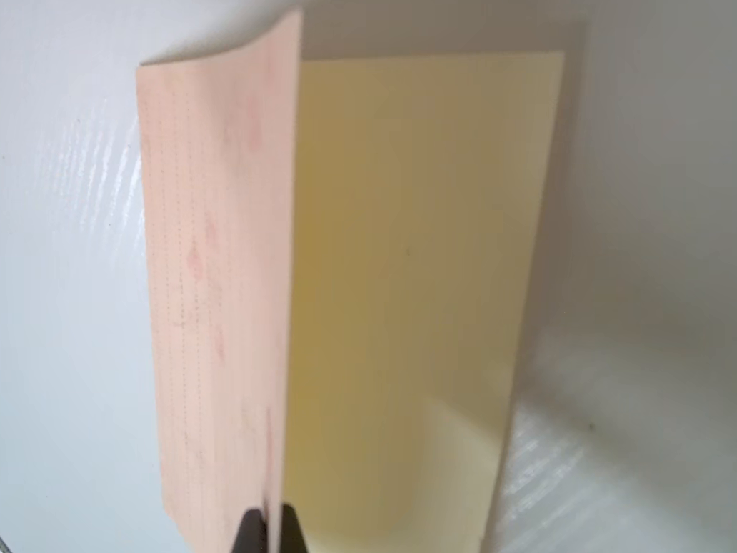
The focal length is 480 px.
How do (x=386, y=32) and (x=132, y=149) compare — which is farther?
(x=132, y=149)

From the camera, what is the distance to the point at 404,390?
0.383 feet

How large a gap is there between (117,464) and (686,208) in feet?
0.601

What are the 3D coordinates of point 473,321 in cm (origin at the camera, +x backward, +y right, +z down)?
(-10.8, 2.0, 0.9)

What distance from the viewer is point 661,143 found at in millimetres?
89

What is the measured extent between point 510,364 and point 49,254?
146mm

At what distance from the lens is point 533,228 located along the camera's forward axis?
99 millimetres

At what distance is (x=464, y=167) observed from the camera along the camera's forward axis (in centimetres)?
9.8

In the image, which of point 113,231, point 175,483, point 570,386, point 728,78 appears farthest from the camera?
point 175,483

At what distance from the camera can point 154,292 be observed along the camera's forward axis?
0.443 feet

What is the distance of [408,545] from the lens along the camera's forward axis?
13.1 centimetres

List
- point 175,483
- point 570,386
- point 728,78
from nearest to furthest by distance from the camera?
point 728,78 → point 570,386 → point 175,483

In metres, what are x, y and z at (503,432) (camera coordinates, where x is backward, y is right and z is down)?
(-0.114, 0.027, 0.031)

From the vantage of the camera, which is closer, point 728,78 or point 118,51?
point 728,78

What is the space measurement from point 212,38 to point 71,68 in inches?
1.98

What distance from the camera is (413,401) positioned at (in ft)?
0.384

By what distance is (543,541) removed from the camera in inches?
4.72

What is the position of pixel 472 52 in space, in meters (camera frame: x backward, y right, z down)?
(-0.092, 0.017, -0.037)

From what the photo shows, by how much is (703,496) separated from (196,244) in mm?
115

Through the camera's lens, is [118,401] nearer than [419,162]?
No

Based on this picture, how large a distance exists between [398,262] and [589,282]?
0.034m

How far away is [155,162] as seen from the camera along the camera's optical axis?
0.394ft

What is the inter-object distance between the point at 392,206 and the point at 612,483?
0.068 meters
